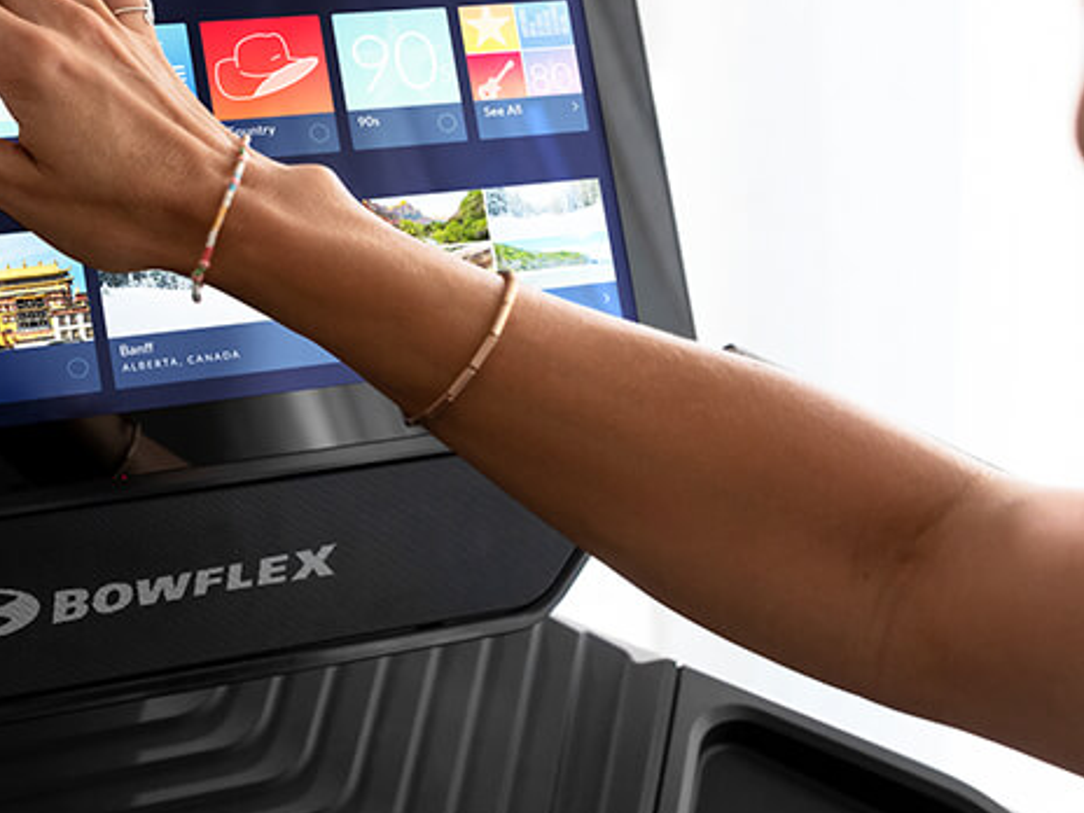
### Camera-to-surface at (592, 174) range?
85.7 cm.

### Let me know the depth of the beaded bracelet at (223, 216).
74.9 cm from the camera.

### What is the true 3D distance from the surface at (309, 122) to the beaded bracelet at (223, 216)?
Just about 8.4 cm.

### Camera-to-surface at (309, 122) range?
Approximately 81.8 cm.

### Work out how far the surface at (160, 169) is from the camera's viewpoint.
74.8 cm.

